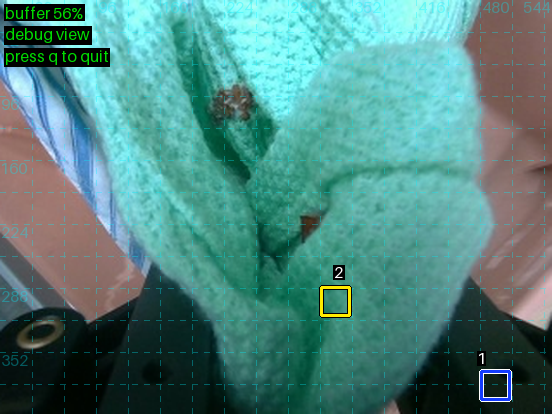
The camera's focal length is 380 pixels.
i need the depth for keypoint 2 approx. 63 millimeters
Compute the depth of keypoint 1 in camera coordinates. approx. 53 millimeters
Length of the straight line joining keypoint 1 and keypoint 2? approx. 25 millimeters
